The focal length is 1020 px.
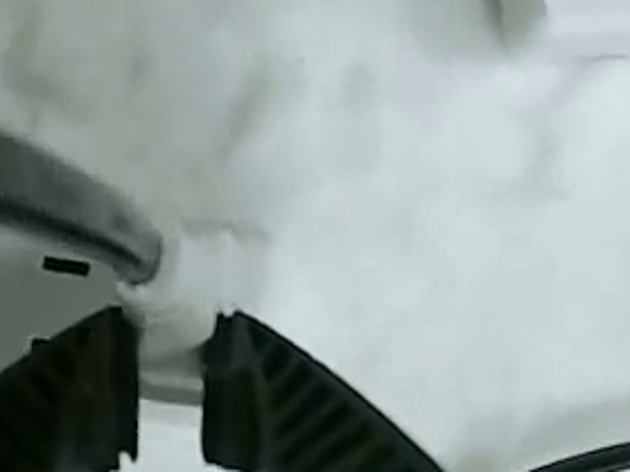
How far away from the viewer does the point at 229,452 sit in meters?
0.124

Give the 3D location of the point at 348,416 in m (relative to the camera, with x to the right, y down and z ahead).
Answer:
(0.004, 0.021, 0.118)

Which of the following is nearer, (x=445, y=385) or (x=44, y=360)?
(x=44, y=360)

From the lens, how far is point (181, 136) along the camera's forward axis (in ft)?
0.533

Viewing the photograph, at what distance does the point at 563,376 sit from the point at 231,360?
0.212 ft

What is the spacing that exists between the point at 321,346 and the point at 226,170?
32mm

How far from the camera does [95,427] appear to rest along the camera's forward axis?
0.386ft

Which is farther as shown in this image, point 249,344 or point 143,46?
point 143,46

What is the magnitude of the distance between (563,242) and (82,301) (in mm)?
77

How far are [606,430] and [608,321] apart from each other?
0.056ft

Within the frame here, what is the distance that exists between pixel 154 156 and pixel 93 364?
5.0cm

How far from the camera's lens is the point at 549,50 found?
6.38 inches

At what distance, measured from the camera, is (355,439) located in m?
0.113

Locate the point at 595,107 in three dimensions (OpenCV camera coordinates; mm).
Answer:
(44, -21, 167)

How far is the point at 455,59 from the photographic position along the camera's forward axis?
166 millimetres

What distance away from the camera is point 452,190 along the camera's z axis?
0.166 metres

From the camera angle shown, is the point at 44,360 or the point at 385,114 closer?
the point at 44,360

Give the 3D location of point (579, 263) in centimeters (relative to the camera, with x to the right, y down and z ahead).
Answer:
(4.2, 0.4, 16.8)

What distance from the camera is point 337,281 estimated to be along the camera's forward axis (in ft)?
0.539

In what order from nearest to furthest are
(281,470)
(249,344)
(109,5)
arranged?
1. (281,470)
2. (249,344)
3. (109,5)

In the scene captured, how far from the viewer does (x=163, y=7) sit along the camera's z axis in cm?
16.2

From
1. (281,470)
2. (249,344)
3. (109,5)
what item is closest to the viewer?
(281,470)
